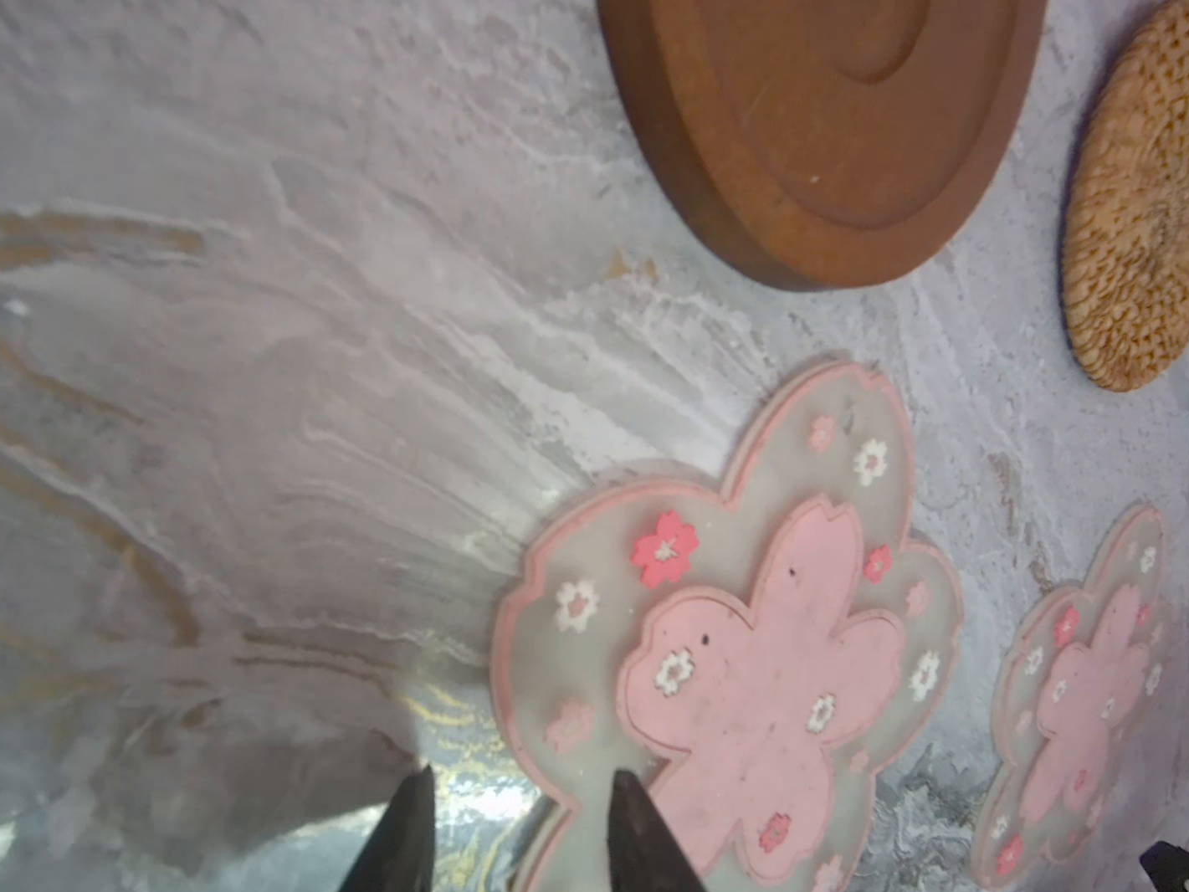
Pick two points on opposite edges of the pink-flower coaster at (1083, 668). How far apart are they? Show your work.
Real size ≈ 15.8 cm
Opposite edges: (985, 886), (1157, 510)
Apparent size = sqrt((1157 - 985)^2 + (886 - 510)^2) = 413 px
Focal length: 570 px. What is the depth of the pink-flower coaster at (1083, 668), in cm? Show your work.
Depth = focal length * real size / apparent size = 570 * 15.8 / 413 = 21.8 cm
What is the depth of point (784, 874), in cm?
15.8
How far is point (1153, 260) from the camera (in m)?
0.176
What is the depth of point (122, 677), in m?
0.078
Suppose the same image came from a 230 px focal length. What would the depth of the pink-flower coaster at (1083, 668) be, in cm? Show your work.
Depth = focal length * real size / apparent size = 230 * 15.8 / 413 = 8.8 cm
